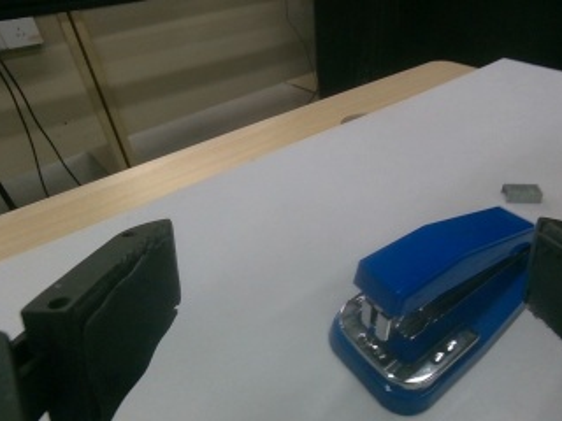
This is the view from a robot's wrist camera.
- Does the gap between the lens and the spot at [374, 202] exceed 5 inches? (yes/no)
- yes
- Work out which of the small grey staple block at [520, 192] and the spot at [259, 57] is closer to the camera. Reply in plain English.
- I'd say the small grey staple block at [520, 192].
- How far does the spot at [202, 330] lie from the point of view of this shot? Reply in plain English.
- 7.9 inches or so.
